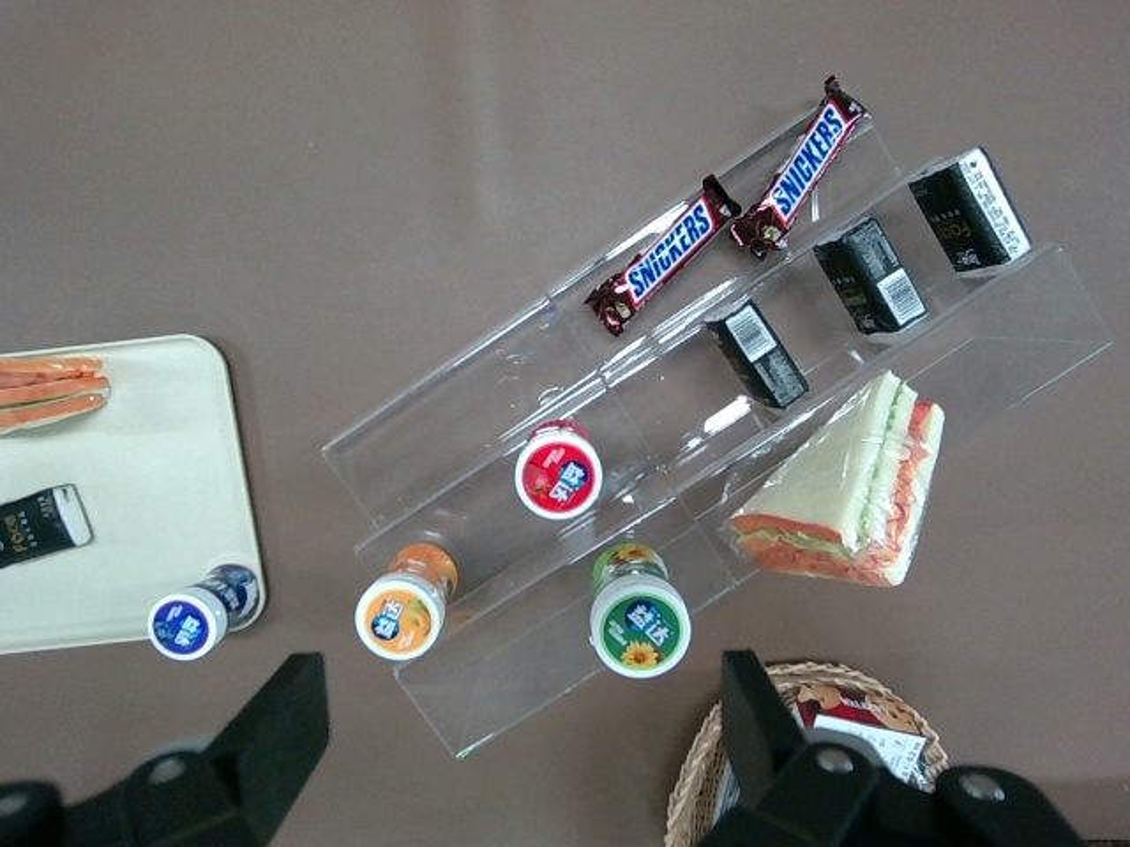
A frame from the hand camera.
gripper aperture needed for the white lid at (x=632, y=586) in m? Return JSON. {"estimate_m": 0.055}
Tell me the distance from the camera to the white lid at (x=632, y=586). I need it in m. Return JSON. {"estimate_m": 0.374}
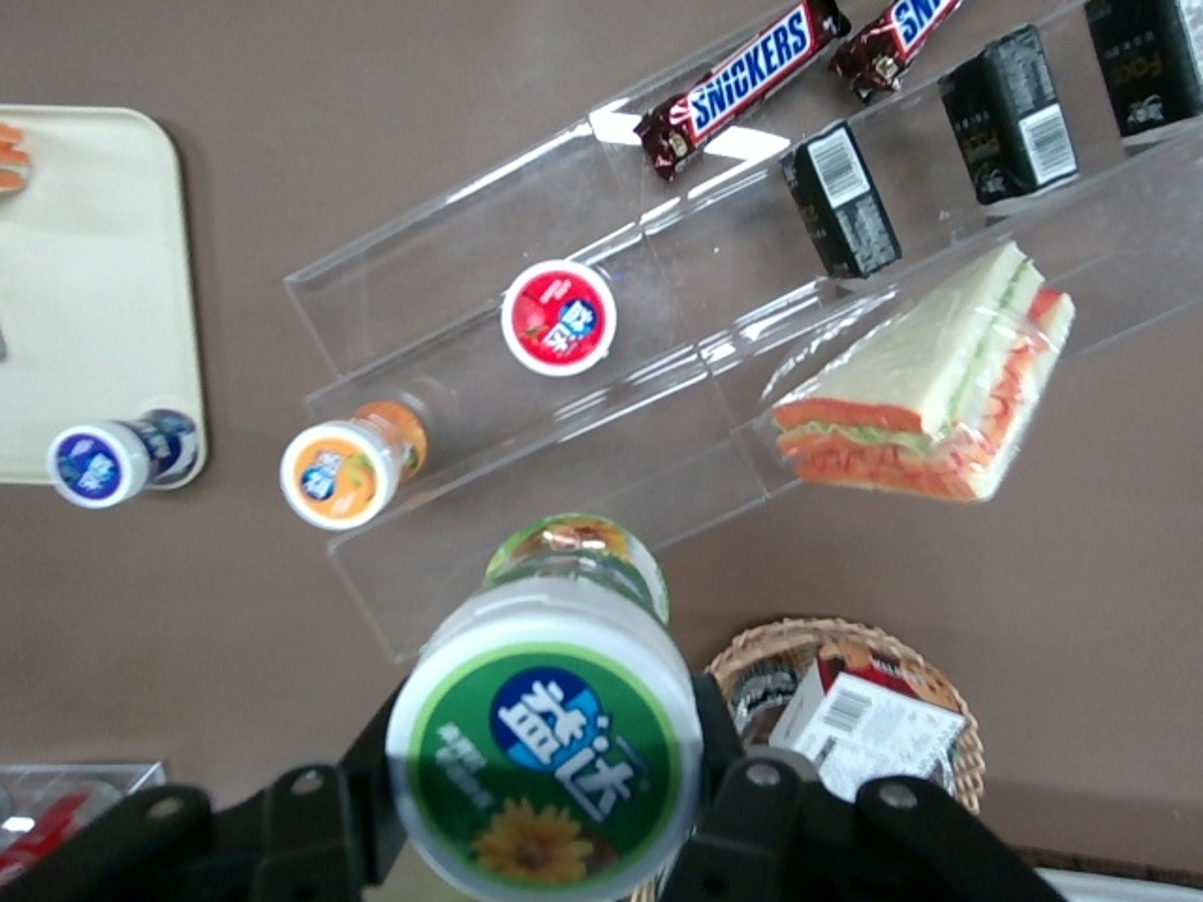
gripper aperture needed for the black packet at (x=829, y=179) in m? Return JSON. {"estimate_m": 0.039}
Tell me the distance from the camera to the white lid at (x=328, y=489). I need it in m. Return JSON. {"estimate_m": 0.369}
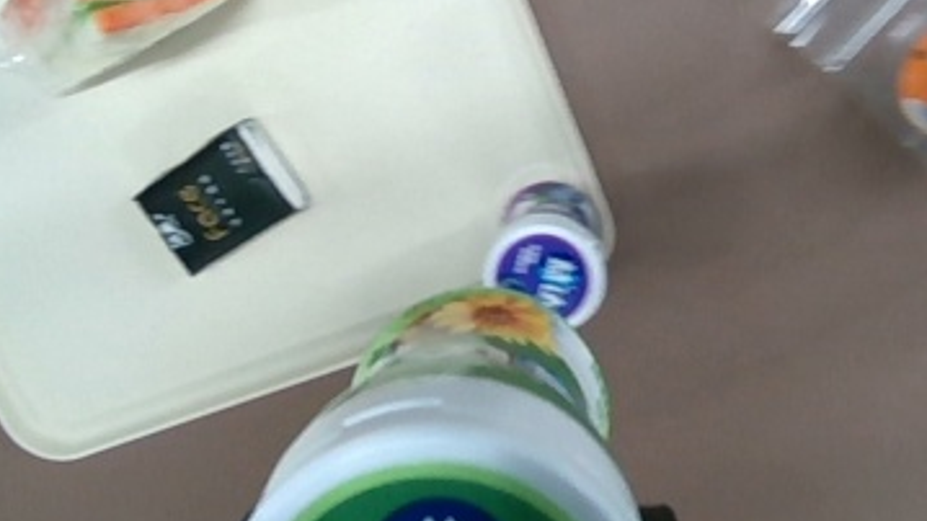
Tell me the distance from the camera to the white lid at (x=409, y=447). I need it in m. Return JSON. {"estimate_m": 0.116}
